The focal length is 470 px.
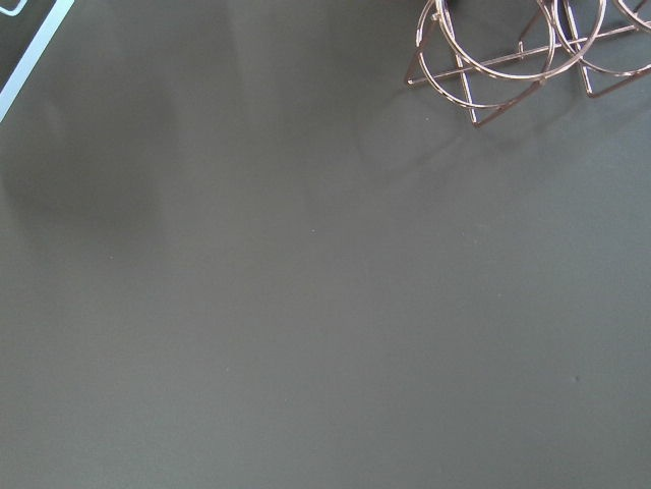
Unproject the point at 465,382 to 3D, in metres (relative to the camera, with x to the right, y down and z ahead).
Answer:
(0.108, 0.105, 0.367)

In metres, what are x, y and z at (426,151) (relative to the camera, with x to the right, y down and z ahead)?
(0.077, -0.073, 0.362)

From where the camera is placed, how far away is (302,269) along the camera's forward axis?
0.36 metres

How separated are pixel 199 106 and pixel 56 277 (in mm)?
173

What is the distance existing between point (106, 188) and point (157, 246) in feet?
0.19

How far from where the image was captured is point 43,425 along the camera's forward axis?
372mm

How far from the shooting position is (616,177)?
1.184 ft

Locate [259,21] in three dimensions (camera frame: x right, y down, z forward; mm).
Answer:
(-50, -171, 360)

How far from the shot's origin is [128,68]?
36.2 centimetres

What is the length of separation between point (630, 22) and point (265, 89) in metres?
0.28

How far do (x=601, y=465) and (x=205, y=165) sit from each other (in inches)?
15.22

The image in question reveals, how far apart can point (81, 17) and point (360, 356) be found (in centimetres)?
33.7

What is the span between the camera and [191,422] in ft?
1.22

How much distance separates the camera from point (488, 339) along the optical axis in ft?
1.20

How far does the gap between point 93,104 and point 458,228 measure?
0.972ft

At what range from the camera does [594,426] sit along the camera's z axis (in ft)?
1.21

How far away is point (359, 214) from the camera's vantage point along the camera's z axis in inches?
14.31

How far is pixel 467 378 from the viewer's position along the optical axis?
367 millimetres
